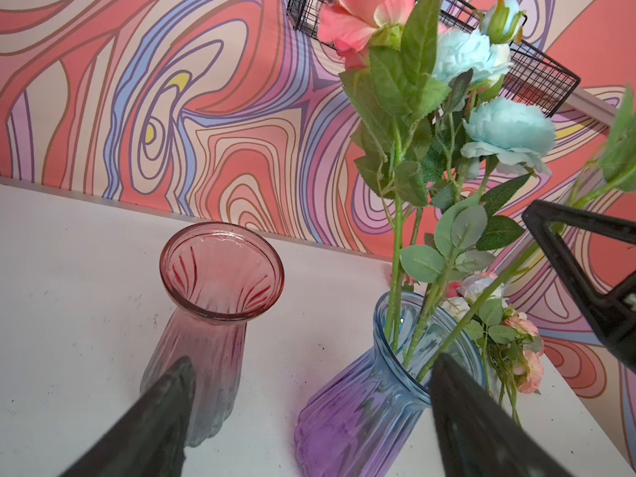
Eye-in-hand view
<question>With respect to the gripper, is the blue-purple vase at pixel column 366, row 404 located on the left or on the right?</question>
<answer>Right, no doubt.</answer>
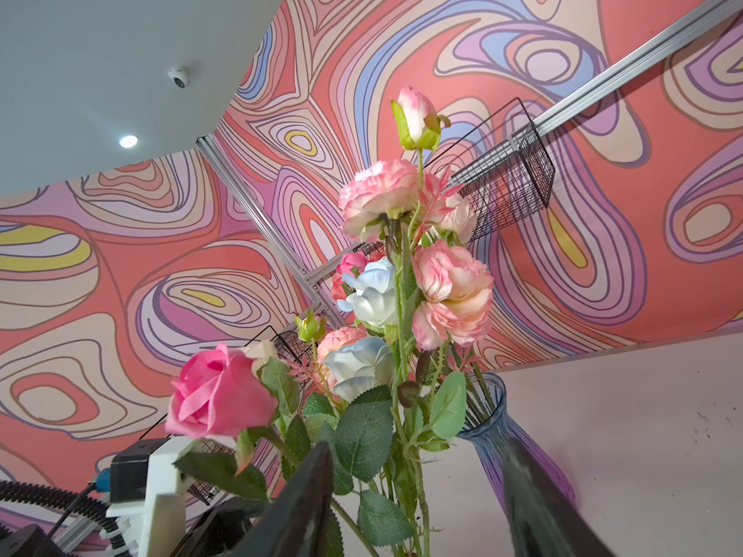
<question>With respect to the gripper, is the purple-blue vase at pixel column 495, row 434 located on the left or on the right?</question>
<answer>Right, no doubt.</answer>
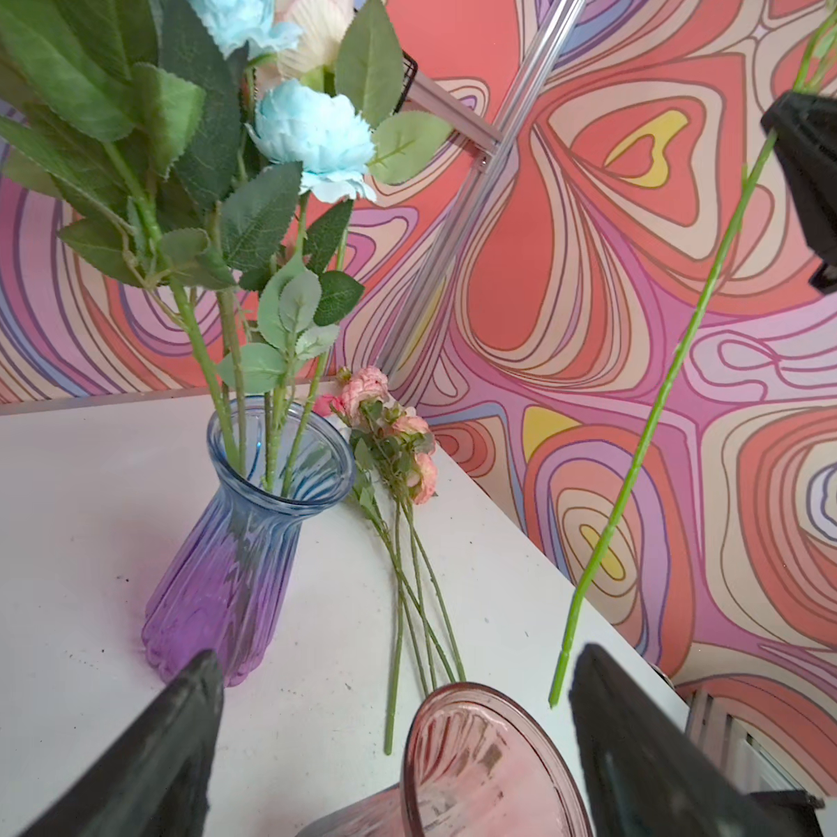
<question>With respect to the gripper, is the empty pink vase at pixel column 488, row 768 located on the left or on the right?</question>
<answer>Right, no doubt.</answer>
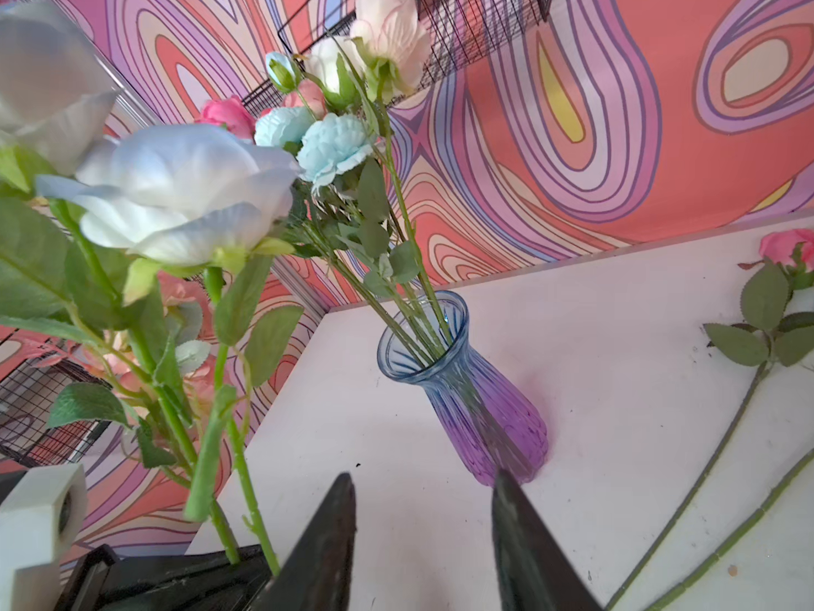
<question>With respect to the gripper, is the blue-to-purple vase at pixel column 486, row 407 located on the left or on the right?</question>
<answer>Right, no doubt.</answer>
